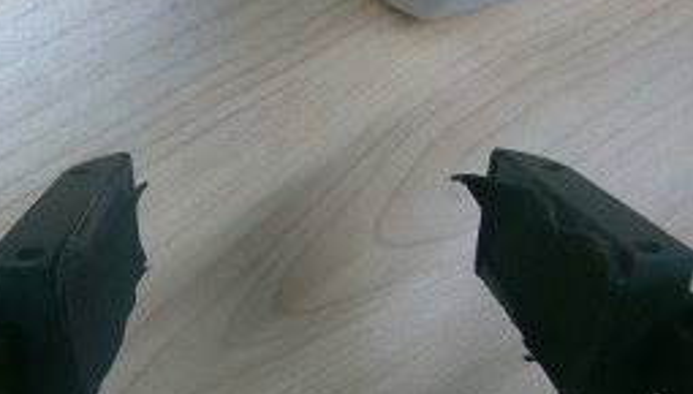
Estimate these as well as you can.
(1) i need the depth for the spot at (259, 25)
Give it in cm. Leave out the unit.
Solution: 14.9
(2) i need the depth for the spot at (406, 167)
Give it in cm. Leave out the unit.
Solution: 15.5
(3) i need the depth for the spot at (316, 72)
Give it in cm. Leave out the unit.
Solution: 15.1
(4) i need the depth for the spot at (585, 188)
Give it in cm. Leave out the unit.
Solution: 9.6
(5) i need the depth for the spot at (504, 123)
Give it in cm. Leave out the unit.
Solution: 16.0
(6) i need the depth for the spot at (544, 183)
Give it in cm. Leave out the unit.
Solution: 9.8
